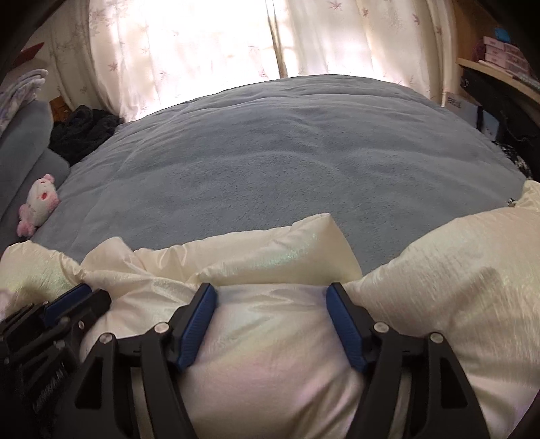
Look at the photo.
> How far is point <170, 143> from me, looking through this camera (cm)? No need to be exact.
approximately 38 cm
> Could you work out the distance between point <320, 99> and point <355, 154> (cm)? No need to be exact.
approximately 30 cm
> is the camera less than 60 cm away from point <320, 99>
yes
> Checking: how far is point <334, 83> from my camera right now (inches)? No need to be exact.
approximately 23 in
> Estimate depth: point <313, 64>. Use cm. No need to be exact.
approximately 73 cm
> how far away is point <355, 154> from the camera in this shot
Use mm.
approximately 252 mm
